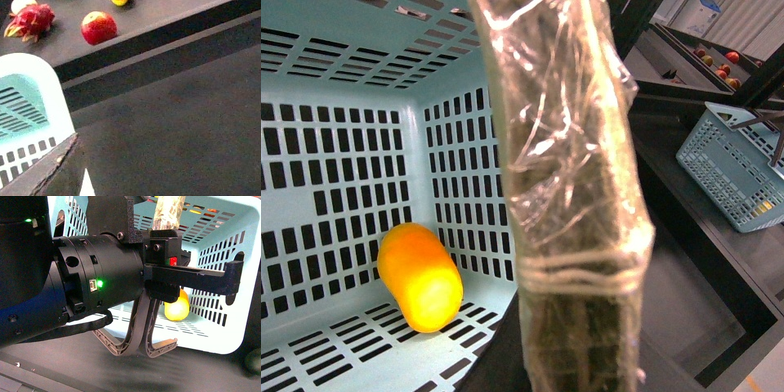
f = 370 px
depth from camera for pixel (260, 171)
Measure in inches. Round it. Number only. 22
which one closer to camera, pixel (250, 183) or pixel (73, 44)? pixel (250, 183)
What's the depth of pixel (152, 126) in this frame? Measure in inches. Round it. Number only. 29
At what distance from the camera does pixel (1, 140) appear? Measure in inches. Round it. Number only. 19
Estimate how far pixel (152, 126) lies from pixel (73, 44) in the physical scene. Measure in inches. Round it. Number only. 18
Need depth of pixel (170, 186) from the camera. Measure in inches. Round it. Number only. 25
